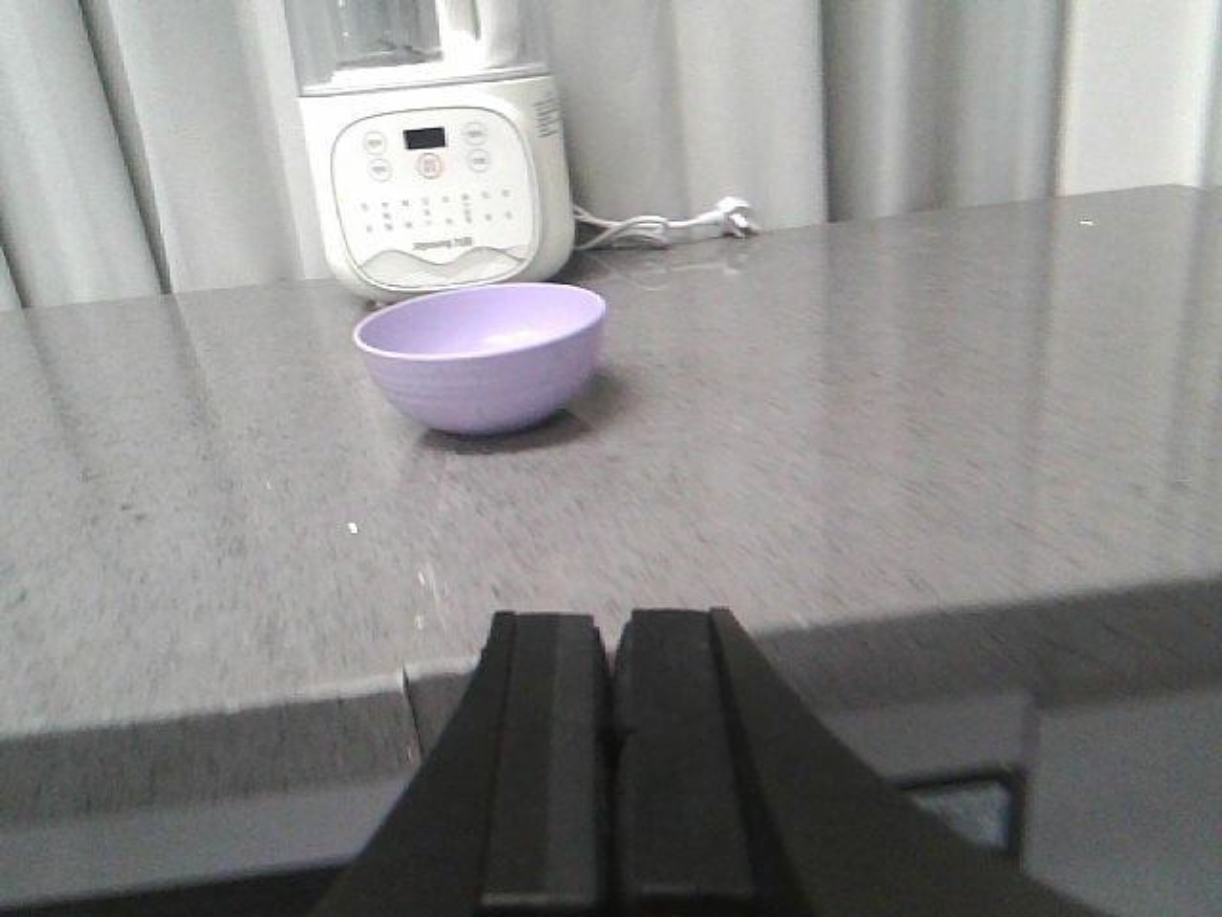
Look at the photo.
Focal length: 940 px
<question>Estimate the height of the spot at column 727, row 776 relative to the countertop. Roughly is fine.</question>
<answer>Its height is 0.13 m.</answer>
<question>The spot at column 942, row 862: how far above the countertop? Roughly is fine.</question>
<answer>Its height is 0.14 m.</answer>
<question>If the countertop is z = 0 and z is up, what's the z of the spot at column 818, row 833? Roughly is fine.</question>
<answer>It's 0.14 m up.</answer>
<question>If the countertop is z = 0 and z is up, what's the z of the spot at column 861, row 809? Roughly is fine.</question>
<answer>It's 0.14 m up.</answer>
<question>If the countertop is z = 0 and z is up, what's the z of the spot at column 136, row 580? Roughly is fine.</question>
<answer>Its height is 0.00 m.</answer>
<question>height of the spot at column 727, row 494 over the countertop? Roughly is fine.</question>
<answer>Its height is 0.00 m.</answer>
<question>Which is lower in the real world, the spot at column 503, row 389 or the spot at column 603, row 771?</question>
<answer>It's the spot at column 503, row 389.</answer>
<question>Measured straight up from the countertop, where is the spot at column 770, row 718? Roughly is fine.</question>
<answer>It's 0.13 m up.</answer>
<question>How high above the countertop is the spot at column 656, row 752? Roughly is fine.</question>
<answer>Its height is 0.13 m.</answer>
